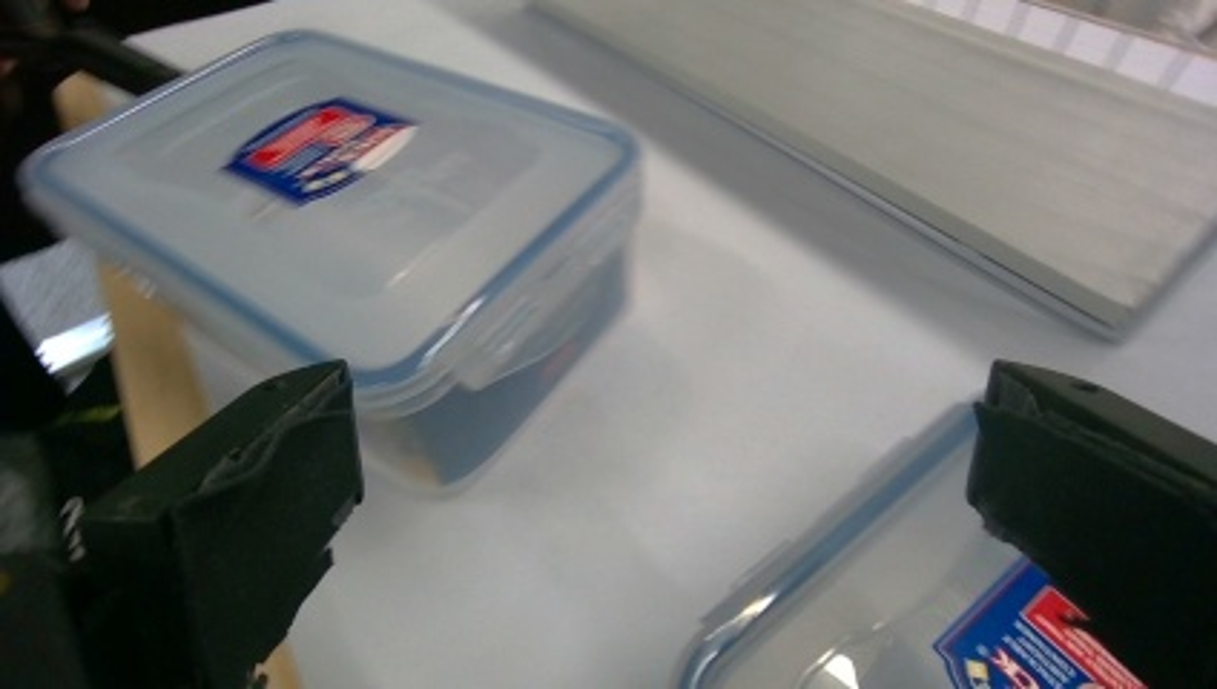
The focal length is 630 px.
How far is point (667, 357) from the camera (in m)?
0.229
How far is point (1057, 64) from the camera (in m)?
0.312
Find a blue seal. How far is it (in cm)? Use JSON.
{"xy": [345, 202], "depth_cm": 18.5}
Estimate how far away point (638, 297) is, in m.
0.250
